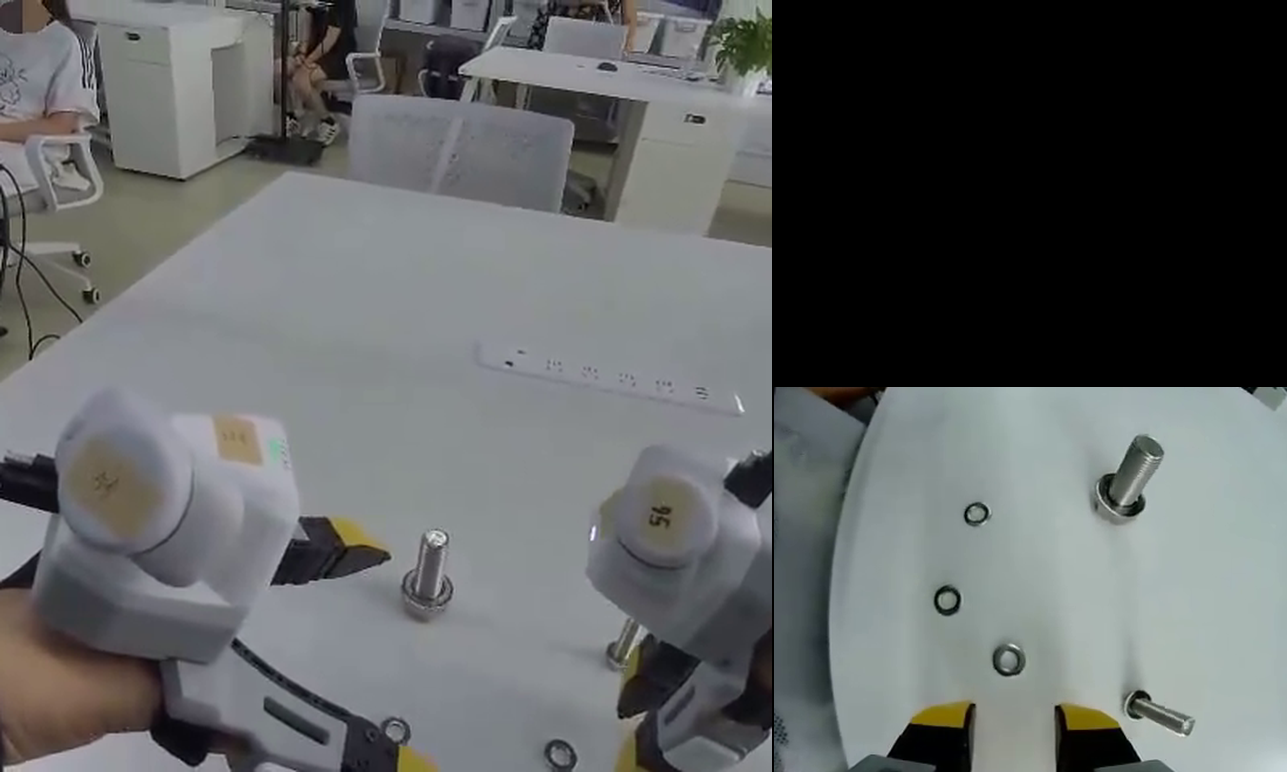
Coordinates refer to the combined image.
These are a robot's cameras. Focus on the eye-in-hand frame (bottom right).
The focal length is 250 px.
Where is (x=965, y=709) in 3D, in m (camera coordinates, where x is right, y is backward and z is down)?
(-0.026, -0.089, 0.053)

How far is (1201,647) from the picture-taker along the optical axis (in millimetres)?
146

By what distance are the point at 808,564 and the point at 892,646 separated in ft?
0.378

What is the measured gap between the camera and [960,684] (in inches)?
5.36

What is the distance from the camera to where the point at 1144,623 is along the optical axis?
14.9 cm

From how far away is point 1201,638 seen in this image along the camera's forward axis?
0.148 m

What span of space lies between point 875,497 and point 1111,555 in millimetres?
190

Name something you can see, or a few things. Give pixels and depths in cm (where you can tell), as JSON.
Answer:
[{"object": "washers", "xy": [1008, 659], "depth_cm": 14.1}, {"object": "threaded large bolt", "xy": [1128, 477], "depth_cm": 12.9}, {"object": "table", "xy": [1231, 603]}, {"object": "small bolt", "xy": [1158, 715], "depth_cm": 10.0}]

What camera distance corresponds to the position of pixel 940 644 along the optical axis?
0.142 meters

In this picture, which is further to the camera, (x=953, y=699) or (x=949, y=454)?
(x=949, y=454)

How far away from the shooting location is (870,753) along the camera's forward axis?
11.8 centimetres

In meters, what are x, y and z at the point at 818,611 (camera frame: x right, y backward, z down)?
(-0.177, -0.151, 0.023)

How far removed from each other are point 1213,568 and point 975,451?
0.215 m

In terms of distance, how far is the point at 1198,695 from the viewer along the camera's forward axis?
13.7cm

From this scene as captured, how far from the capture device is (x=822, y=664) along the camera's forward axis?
14.6cm

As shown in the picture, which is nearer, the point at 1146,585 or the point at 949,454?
the point at 1146,585

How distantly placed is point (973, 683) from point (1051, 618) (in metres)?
0.061

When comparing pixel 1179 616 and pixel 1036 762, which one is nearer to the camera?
pixel 1036 762
